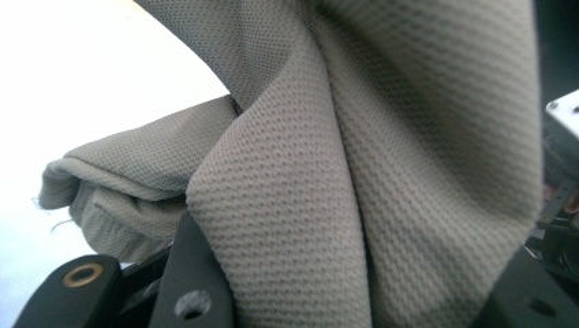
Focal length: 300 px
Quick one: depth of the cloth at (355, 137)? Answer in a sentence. The image puts the cloth at (355, 137) at a depth of 0.063 meters.
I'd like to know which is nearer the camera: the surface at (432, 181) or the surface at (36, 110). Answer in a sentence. Weighing the surface at (432, 181) against the surface at (36, 110) for camera distance, the nearer is the surface at (432, 181).
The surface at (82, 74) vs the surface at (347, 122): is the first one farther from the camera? Yes.
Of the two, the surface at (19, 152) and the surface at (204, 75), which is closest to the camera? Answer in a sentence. Of the two, the surface at (19, 152) and the surface at (204, 75), the one nearest the camera is the surface at (19, 152).
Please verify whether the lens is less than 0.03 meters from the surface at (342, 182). No.
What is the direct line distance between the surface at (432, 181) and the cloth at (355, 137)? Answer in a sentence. The 3D distance between the surface at (432, 181) and the cloth at (355, 137) comes to 0.018 meters.
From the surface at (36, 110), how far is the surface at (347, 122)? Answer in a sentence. In the real scene, the surface at (36, 110) and the surface at (347, 122) are separated by 0.288 meters, point to point.
